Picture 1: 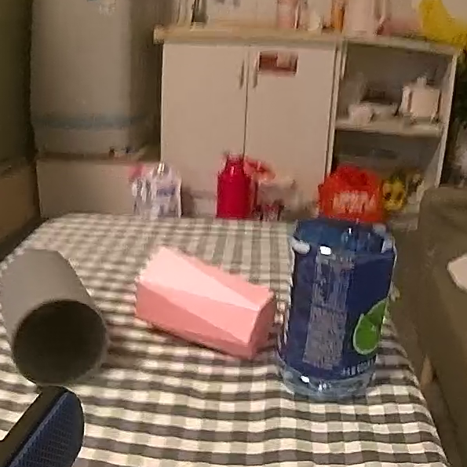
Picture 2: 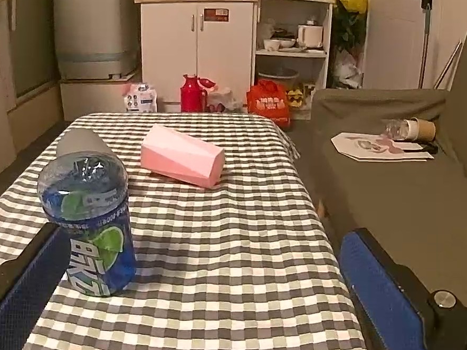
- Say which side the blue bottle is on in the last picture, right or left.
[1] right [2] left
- 2
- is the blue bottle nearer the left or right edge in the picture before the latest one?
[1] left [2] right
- 2
